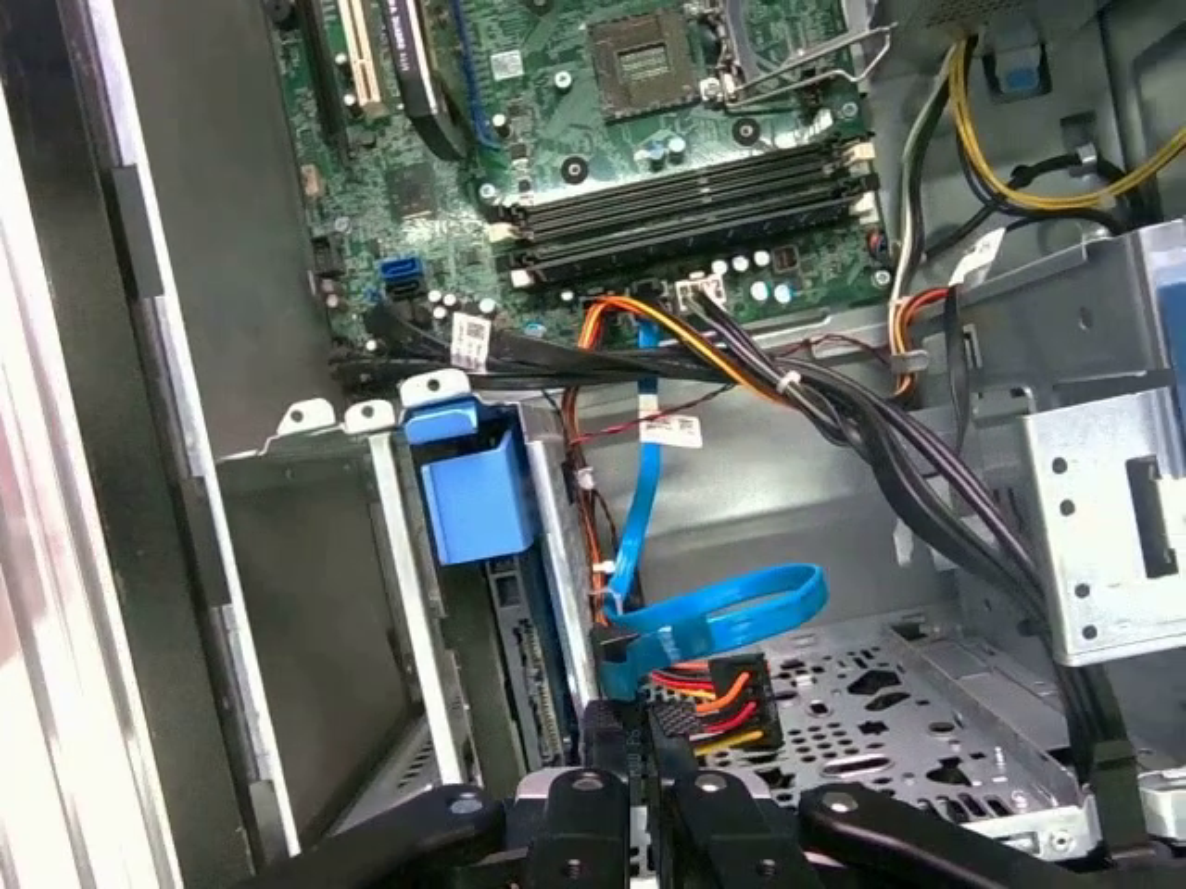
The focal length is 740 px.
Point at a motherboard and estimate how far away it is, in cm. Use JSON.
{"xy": [512, 162], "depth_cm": 32.2}
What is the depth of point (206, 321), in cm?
20.2
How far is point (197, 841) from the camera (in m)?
0.175
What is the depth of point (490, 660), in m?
0.191
